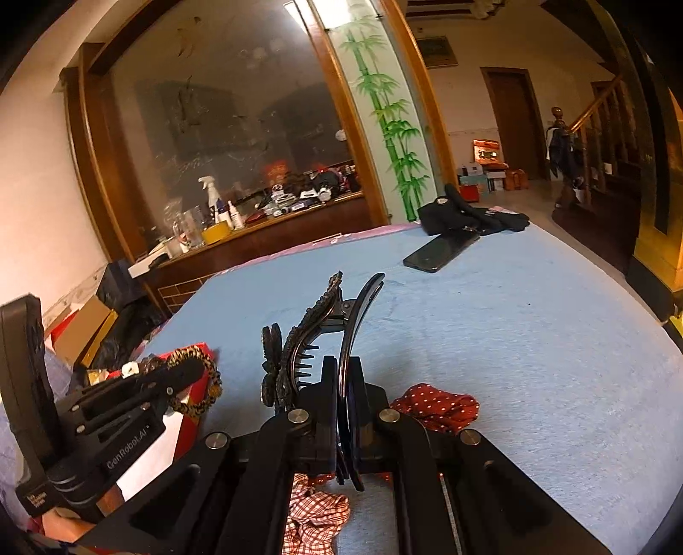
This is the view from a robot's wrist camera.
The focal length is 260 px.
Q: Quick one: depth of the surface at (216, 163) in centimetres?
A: 90.1
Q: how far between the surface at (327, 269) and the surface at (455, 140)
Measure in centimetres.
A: 400.9
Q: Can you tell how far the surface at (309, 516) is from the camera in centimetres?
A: 12.4
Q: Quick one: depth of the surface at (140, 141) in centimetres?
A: 85.2
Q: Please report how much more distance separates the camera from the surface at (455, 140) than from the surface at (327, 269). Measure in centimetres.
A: 269.2
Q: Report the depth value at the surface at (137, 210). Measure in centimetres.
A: 108.5
